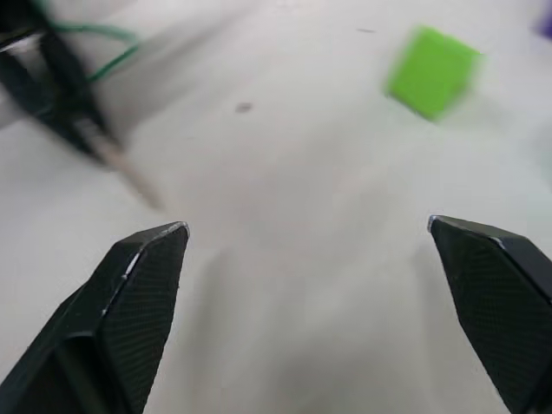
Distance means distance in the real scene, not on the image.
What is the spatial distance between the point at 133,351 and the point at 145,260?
1.8cm

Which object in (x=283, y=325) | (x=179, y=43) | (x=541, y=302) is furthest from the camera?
(x=179, y=43)

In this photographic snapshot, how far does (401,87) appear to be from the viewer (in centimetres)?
18.2

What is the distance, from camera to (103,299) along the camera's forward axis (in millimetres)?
60

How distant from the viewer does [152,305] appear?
7.4cm

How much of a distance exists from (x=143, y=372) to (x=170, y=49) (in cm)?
19.7

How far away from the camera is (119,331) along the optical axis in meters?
0.062

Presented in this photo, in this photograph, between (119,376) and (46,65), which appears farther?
(46,65)

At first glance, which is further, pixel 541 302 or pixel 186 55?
pixel 186 55

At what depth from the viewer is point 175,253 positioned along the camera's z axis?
9.4 centimetres

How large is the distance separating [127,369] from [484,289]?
0.076 m

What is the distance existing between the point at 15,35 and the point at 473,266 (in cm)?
17.9

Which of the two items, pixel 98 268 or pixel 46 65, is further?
pixel 46 65

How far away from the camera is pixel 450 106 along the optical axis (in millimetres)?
183

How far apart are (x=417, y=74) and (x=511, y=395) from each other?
15.2cm

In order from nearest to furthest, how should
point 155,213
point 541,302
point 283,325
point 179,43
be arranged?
point 541,302 → point 283,325 → point 155,213 → point 179,43

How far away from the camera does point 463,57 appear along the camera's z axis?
15.9 centimetres

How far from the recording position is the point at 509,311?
69mm

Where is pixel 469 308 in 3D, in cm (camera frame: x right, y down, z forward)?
(4.8, 2.5, 8.4)

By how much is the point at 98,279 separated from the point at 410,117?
17.0 centimetres

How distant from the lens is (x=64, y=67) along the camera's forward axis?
0.493ft

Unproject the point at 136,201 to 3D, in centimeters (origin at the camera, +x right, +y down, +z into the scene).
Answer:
(-6.1, -0.2, 14.8)

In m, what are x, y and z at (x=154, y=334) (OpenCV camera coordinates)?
(-0.027, 0.028, 0.076)
